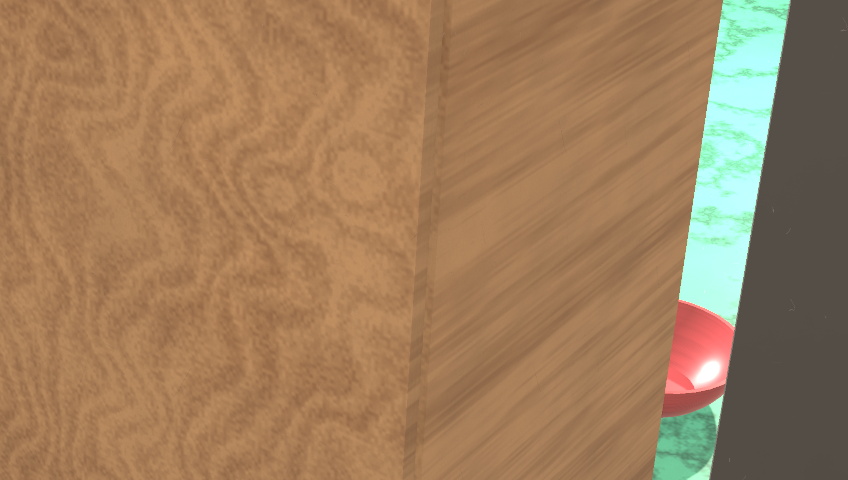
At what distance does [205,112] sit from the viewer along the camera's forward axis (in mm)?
641

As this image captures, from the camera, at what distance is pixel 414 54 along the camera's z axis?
57.2cm

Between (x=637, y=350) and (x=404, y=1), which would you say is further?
(x=637, y=350)

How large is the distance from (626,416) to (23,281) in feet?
1.012

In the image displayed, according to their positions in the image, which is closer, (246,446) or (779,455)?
(246,446)

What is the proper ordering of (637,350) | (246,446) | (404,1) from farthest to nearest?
(637,350) → (246,446) → (404,1)

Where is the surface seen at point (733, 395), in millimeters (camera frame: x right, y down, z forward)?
(141, 71, 747)

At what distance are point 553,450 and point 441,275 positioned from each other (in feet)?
0.592

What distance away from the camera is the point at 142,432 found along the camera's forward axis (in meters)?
0.738

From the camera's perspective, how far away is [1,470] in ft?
2.669

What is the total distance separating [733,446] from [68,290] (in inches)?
12.25

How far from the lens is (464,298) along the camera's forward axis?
2.108 ft

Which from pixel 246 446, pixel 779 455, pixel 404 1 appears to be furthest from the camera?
pixel 779 455

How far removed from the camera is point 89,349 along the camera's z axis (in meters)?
0.738

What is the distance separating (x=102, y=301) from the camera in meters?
0.720

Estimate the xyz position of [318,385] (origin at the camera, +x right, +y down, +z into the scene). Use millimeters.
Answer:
(-42, 59, 661)

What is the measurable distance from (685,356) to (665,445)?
0.288 feet

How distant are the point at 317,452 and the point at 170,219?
0.372 ft

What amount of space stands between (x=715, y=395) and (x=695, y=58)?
276mm

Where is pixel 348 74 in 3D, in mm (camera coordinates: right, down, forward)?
(-27, -60, 592)

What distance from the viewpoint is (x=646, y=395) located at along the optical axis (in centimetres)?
85.5

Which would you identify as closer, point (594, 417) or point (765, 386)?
point (765, 386)

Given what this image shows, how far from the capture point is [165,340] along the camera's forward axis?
2.314 feet
